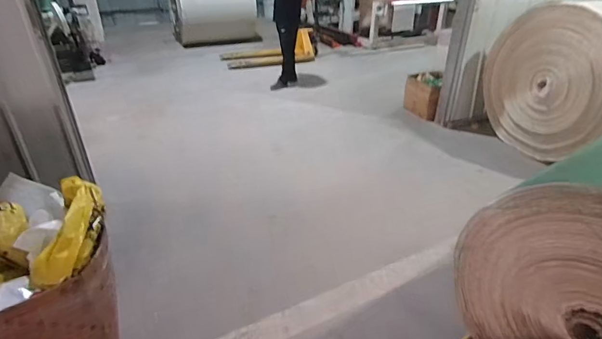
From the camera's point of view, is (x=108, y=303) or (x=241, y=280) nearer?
(x=108, y=303)

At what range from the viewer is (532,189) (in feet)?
3.701

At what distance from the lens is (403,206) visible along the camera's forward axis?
2.296 m

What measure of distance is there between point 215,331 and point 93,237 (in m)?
0.696

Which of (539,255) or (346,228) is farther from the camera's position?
(346,228)

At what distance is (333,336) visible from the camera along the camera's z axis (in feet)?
5.666

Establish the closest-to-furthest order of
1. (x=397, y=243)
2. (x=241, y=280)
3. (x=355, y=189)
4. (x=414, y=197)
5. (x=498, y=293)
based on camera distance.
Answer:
(x=498, y=293), (x=241, y=280), (x=397, y=243), (x=414, y=197), (x=355, y=189)

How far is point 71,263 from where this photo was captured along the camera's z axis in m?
1.292

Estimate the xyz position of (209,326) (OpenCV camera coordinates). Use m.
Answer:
(-0.422, 0.726, 1.715)

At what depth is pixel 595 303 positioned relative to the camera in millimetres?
1058

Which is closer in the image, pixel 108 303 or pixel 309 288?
pixel 108 303

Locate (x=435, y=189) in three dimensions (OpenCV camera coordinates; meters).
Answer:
(0.860, 0.128, 2.381)

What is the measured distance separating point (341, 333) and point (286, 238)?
0.551 metres

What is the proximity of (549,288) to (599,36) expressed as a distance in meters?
1.904

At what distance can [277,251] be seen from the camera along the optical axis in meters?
1.925

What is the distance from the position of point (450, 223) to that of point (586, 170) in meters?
0.778

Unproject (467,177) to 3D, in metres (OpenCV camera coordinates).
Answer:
(1.204, 0.061, 2.679)

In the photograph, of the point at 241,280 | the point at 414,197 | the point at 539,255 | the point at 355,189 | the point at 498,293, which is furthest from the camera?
the point at 355,189

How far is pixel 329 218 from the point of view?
7.309 ft

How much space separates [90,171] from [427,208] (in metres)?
1.969

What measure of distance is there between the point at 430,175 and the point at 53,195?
2.283 metres

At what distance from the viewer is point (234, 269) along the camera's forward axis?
5.875 feet

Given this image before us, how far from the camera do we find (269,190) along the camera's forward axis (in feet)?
7.800
